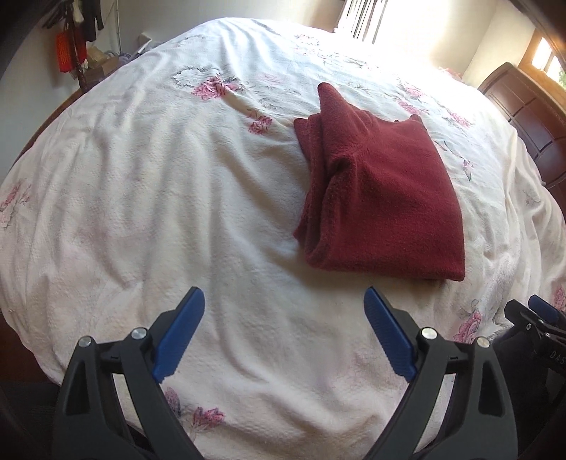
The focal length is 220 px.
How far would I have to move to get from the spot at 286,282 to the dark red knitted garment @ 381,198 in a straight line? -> 126 millimetres.
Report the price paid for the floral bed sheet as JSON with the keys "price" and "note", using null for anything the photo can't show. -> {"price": null, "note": "The price can't be told from the photo."}
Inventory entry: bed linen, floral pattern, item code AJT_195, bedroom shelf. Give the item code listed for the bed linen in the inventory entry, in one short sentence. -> The item code for the bed linen is AJT_195.
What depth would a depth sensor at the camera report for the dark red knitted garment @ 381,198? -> 204 millimetres.
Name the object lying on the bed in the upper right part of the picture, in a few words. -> A folded dark red cloth
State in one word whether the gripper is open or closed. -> Open
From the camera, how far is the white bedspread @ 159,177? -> 224 millimetres.
